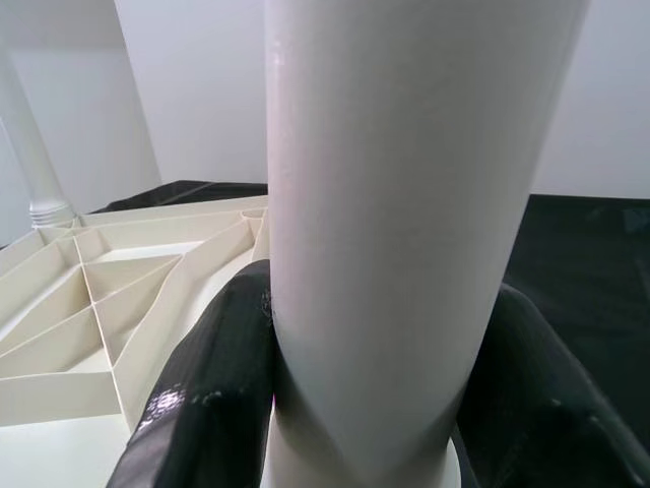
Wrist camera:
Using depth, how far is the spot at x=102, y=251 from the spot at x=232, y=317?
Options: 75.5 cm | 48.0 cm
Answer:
48.0 cm
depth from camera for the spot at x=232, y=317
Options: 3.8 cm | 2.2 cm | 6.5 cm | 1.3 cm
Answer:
6.5 cm
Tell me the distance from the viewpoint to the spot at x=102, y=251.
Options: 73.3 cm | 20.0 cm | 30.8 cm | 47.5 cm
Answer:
47.5 cm
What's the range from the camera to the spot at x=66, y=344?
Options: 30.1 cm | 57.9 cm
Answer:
30.1 cm
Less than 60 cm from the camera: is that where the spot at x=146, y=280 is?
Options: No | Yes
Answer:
Yes
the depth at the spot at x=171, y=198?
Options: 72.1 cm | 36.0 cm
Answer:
72.1 cm
